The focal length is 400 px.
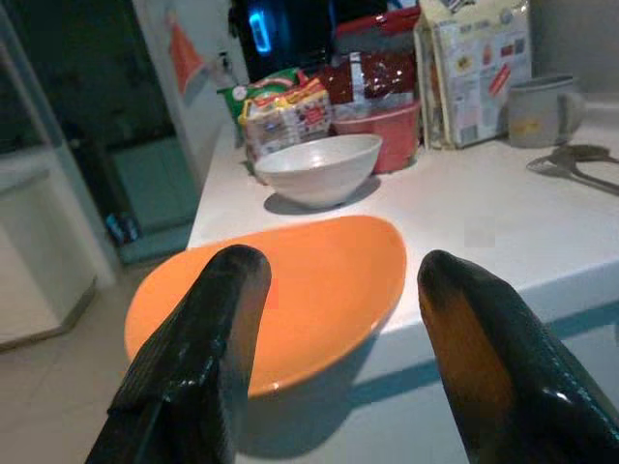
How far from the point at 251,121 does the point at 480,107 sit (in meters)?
0.326

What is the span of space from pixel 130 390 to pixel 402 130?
1.690ft

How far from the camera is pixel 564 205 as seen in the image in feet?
1.153

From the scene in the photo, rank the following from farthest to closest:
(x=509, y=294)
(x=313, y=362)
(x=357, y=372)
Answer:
1. (x=357, y=372)
2. (x=313, y=362)
3. (x=509, y=294)

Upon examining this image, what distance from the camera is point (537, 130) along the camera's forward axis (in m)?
0.498

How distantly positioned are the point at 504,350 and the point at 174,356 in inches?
2.07

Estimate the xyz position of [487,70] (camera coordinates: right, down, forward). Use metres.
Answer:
(0.243, -0.225, 0.540)

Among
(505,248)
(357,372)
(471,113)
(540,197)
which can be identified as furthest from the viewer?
(471,113)

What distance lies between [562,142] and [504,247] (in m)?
0.284

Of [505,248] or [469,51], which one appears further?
[469,51]

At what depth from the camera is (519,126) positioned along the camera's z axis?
512mm

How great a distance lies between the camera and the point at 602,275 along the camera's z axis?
0.265 meters

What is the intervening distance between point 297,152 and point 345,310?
0.323 m

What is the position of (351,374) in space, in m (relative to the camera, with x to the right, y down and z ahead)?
(0.026, 0.090, 0.253)

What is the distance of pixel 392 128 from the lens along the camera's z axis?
520 millimetres

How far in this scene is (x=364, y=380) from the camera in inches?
10.17

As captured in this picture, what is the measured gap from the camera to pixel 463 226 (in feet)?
1.172

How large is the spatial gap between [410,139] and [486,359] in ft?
1.658

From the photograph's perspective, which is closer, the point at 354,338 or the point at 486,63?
the point at 354,338

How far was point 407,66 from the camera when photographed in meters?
0.589

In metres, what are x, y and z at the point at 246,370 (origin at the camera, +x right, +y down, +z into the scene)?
(-0.013, 0.028, 0.082)

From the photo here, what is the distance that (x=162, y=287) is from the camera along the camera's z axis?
1.090 feet
